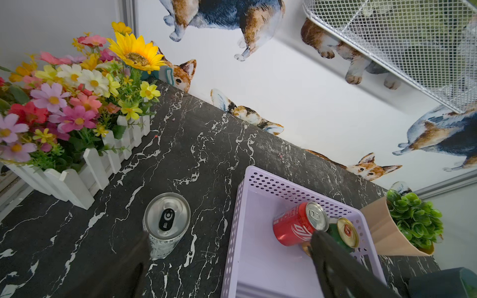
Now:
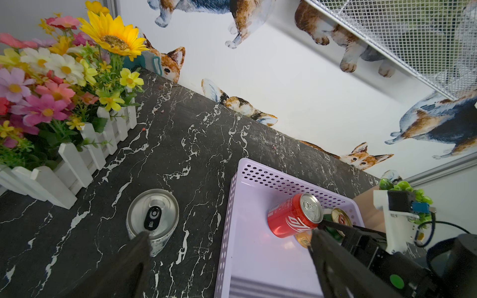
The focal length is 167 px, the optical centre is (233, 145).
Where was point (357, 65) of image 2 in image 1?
[362, 77]
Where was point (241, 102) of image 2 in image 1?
[248, 111]
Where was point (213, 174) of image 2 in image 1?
[220, 181]
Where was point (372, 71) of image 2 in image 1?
[377, 83]
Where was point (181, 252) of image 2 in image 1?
[189, 256]
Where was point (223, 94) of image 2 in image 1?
[231, 103]
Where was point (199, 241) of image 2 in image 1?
[206, 245]
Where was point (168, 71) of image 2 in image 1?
[179, 81]
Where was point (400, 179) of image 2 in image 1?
[410, 191]
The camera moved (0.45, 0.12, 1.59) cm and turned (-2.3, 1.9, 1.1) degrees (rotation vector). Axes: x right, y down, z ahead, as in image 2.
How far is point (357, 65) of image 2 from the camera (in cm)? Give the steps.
In image 1: (362, 77)
Lens distortion: small, but non-square pixels can throw off triangulation
Depth by eye ≈ 44.5 cm
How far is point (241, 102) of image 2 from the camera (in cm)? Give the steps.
In image 1: (248, 111)
Lens distortion: small
Without the rotation = (248, 111) rotated by (2.3, -1.9, -1.1) degrees = (242, 104)
Parallax in y = 104 − 102 = 2 px, too small to triangulate
Depth by eye ≈ 58.2 cm
